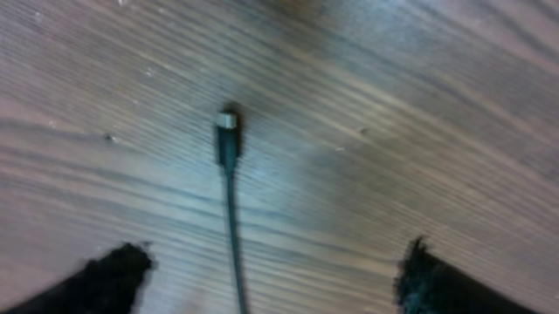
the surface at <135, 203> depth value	6.3 in
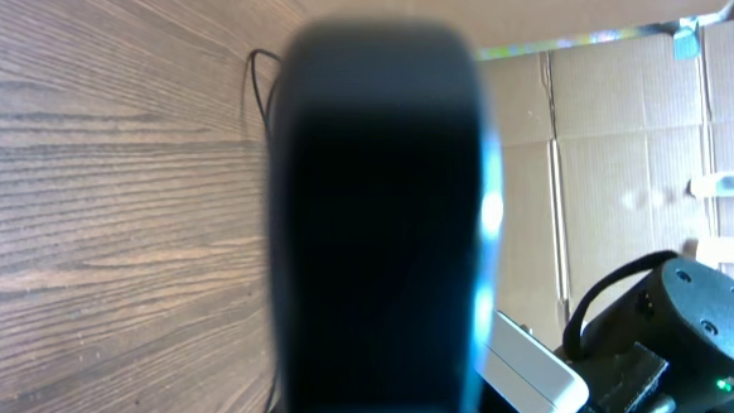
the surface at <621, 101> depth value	36.5 in
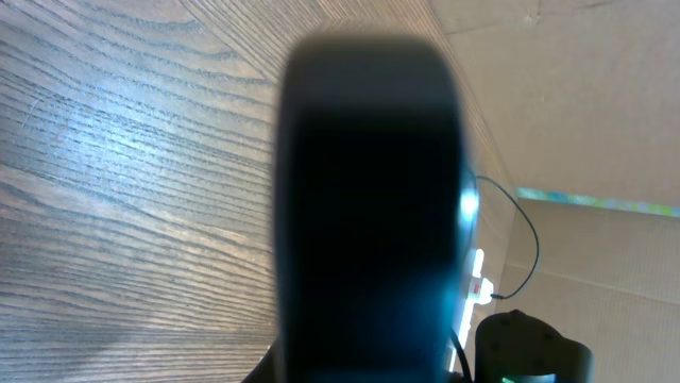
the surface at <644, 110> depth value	21.4 in
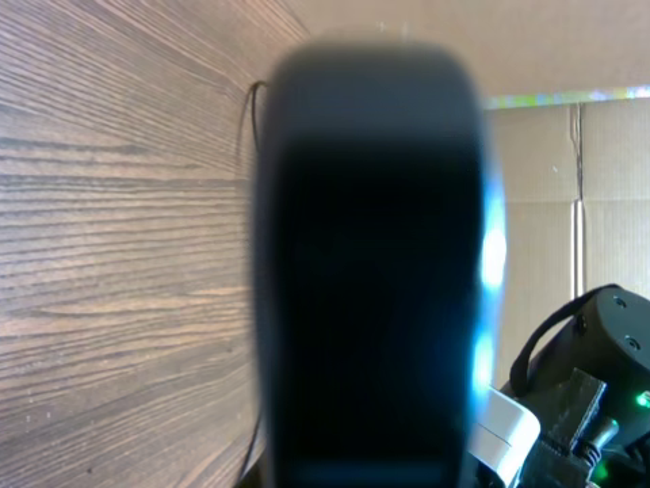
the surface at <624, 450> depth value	8.0 in
